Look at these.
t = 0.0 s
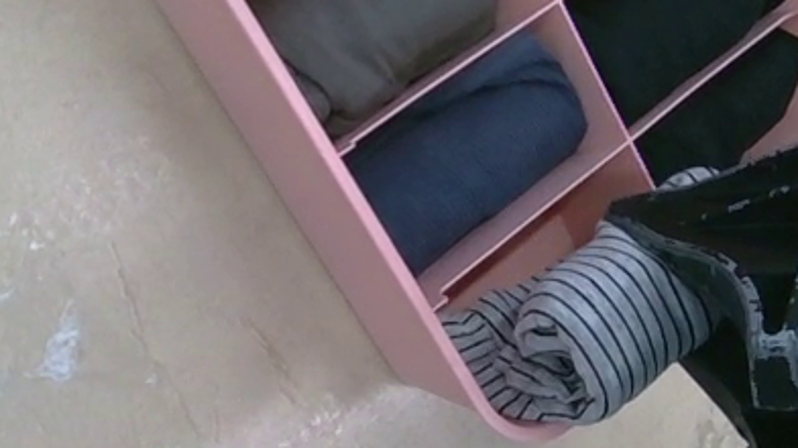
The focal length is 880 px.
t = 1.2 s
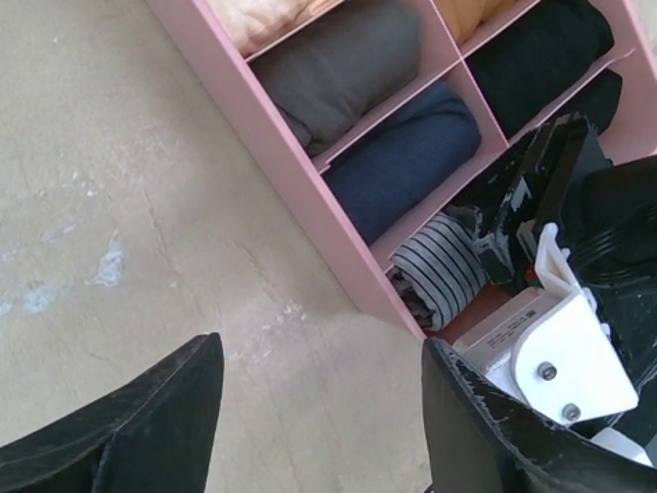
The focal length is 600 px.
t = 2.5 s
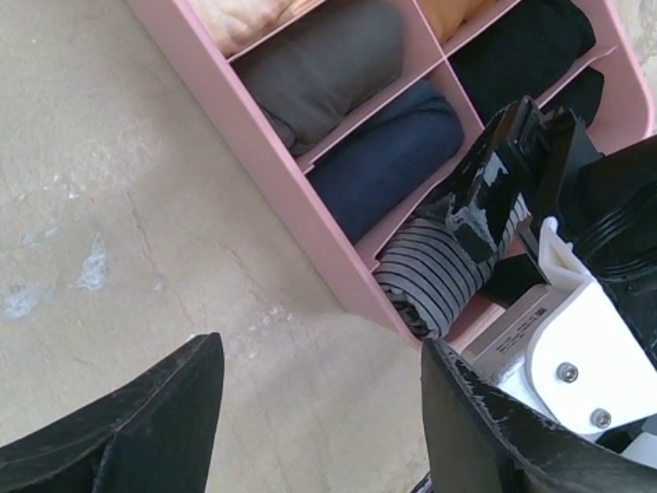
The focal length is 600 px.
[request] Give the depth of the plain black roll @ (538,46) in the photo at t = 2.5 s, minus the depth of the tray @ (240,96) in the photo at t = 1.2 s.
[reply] 0.073 metres
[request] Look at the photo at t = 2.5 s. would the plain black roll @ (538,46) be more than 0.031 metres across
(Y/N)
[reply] Y
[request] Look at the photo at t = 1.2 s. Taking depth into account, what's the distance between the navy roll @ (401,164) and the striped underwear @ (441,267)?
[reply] 0.063 metres
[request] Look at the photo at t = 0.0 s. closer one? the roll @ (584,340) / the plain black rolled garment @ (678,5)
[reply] the roll
